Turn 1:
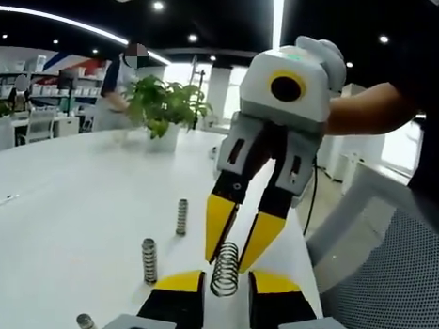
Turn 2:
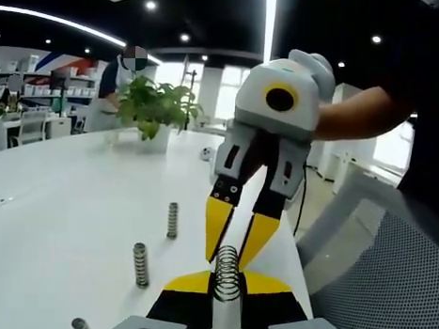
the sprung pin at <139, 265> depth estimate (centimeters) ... 17.3
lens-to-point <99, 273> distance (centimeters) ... 17.6
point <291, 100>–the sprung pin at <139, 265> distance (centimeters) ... 20.9
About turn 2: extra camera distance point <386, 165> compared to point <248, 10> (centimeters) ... 51.1
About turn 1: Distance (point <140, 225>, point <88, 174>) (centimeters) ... 28.5
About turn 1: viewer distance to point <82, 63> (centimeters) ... 369.9
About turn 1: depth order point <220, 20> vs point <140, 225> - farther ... point <220, 20>
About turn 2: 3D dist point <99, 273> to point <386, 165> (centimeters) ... 472.4
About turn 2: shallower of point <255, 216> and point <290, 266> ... point <255, 216>
